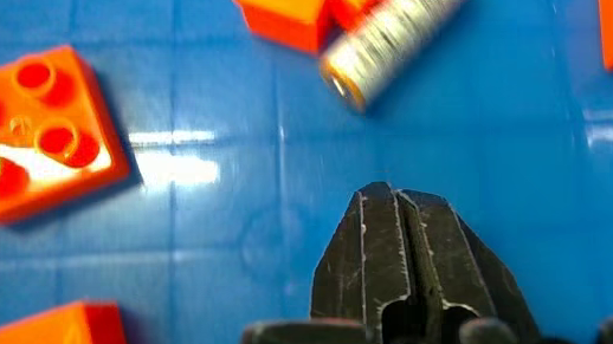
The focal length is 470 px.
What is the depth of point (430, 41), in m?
0.121
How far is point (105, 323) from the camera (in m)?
0.094
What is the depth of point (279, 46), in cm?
11.8
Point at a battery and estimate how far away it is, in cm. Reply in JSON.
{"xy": [361, 62], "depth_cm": 10.6}
